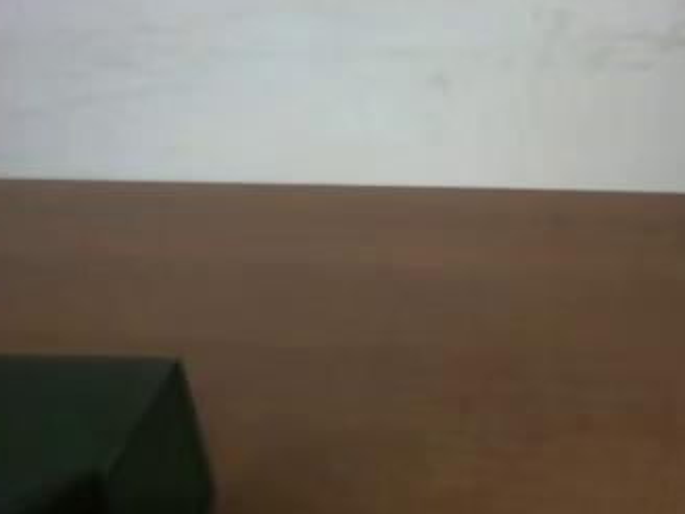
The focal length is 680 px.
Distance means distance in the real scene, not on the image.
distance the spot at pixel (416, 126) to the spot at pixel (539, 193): 5.0in
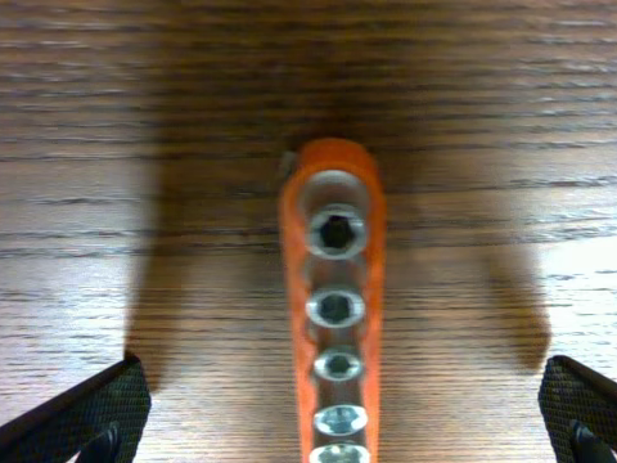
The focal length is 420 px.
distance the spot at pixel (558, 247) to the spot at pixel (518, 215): 0.5in
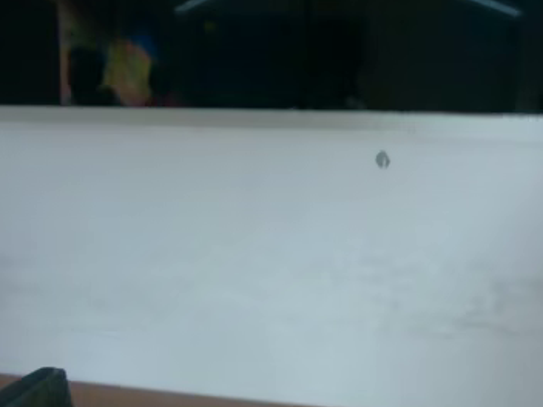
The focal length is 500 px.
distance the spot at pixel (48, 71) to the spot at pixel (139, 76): 5.1in
